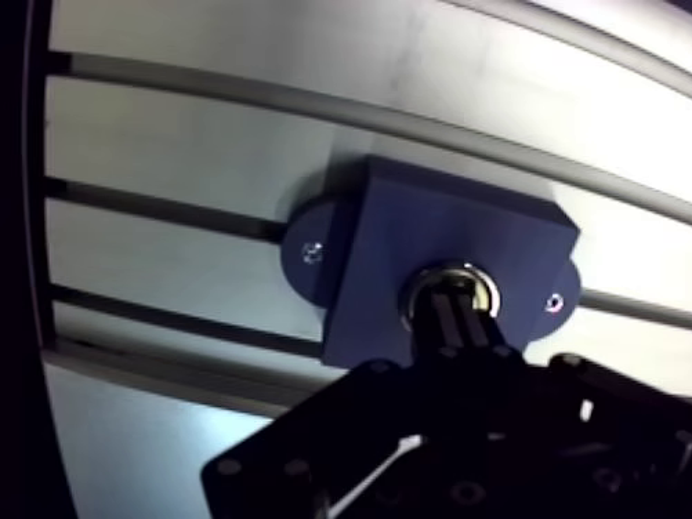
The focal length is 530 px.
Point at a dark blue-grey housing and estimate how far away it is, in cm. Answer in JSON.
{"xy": [395, 235], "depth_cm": 16.9}
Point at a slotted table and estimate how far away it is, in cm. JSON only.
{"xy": [188, 138], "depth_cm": 17.7}
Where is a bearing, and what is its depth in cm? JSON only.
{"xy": [428, 282], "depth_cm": 17.4}
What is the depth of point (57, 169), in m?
0.18
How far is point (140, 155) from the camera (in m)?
0.18
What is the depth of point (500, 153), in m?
0.19
